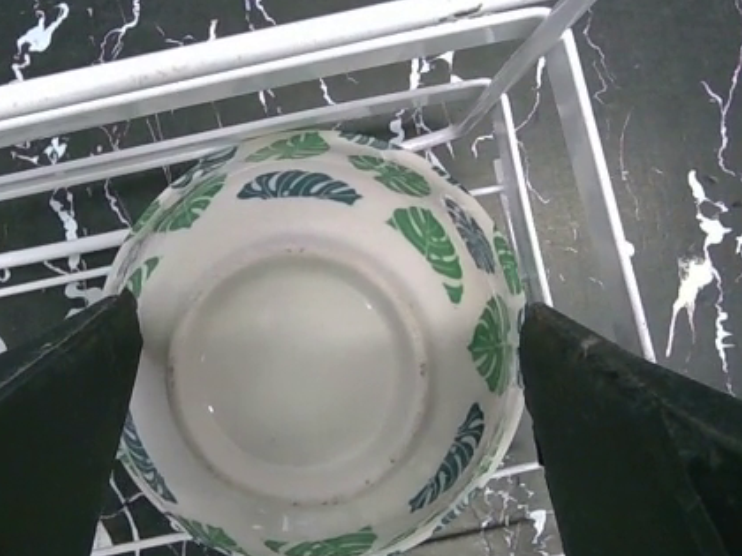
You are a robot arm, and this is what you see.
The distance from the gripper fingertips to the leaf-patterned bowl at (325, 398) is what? 19 mm
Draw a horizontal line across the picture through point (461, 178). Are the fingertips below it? yes
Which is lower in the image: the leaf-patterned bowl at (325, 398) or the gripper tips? the leaf-patterned bowl at (325, 398)
